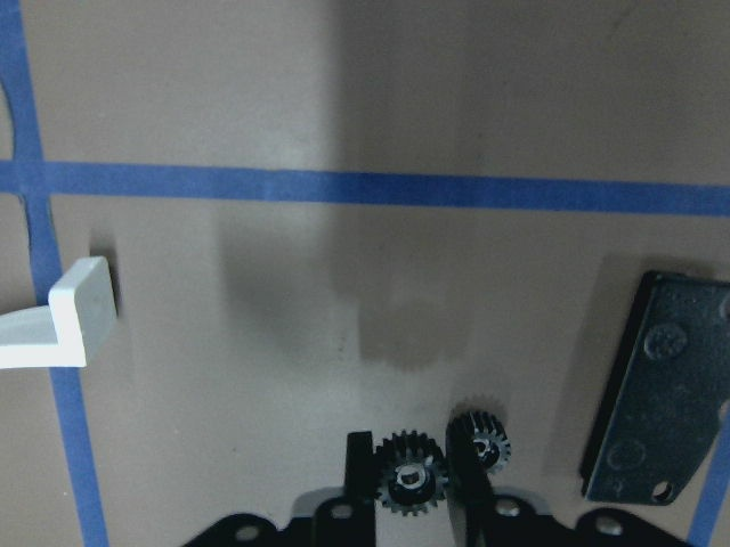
the depth at the small black bearing gear near (410, 483)? Use cm. No need to be exact. 13
Taking depth into account, what's the distance between the small black bearing gear near (410, 483) and pixel (581, 262)? Use cm. No need to be exact. 9
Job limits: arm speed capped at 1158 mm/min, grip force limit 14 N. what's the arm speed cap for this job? 1158 mm/min
If I drew a straight line from pixel (264, 519) to pixel (277, 484), how long would it be? Use cm. No need to be exact. 10
Between pixel (217, 290) and pixel (637, 67), how far is it? Use cm. No need to be exact. 14
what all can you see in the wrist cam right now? two gears, white angled part, dark plate, blue tape, gripper
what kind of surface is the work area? A plain greyish-beige surface marked with blue lines.
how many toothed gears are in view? two
